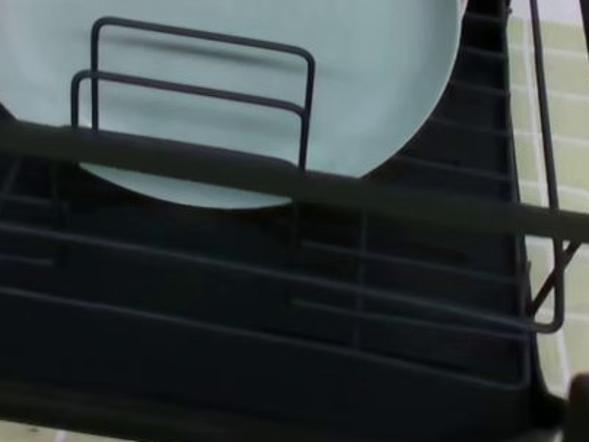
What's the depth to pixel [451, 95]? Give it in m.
The camera is 0.445 metres from pixel [451, 95].

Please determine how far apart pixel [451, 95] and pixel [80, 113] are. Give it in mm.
About 189 millimetres.

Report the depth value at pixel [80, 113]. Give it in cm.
The depth is 35.4 centimetres.

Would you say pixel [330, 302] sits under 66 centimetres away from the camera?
yes

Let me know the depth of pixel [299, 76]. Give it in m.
0.339 metres.

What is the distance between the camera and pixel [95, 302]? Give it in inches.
Its depth is about 13.5 inches.

